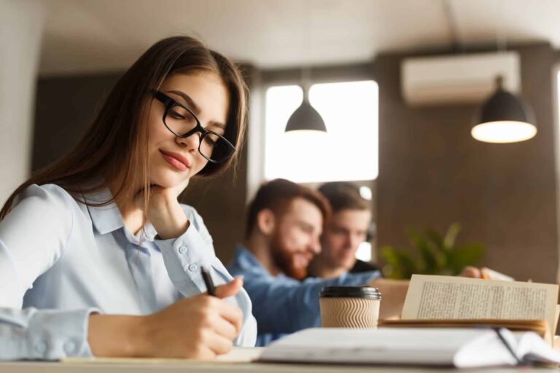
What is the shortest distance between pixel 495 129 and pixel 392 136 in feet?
5.09

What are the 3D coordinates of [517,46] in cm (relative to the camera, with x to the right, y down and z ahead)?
(211, -125, 627)

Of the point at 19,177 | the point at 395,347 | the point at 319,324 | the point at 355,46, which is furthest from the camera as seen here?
the point at 355,46

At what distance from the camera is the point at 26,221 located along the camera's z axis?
1.15 m

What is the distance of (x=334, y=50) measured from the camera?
6527 mm

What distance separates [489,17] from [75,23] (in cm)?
351

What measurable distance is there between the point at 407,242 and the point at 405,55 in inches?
68.0

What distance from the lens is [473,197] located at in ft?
20.3

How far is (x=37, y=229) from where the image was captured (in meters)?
1.17

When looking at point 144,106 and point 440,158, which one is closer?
point 144,106

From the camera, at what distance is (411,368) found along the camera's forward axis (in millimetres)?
637

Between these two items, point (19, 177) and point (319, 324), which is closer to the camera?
point (319, 324)

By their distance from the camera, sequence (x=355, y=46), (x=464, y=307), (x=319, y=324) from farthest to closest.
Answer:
(x=355, y=46) → (x=319, y=324) → (x=464, y=307)

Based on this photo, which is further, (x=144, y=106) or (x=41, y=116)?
(x=41, y=116)

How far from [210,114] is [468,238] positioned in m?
5.02

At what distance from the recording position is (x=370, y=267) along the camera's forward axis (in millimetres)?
4707

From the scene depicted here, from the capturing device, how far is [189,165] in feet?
4.87

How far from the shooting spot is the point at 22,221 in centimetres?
115

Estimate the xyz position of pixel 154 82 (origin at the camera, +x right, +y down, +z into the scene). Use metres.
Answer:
(-0.26, -0.22, 1.47)

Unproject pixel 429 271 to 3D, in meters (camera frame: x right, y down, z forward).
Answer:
(1.20, 0.69, 5.71)

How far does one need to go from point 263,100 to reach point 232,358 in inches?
246

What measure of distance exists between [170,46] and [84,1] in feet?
14.9

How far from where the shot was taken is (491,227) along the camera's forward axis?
6.11 m
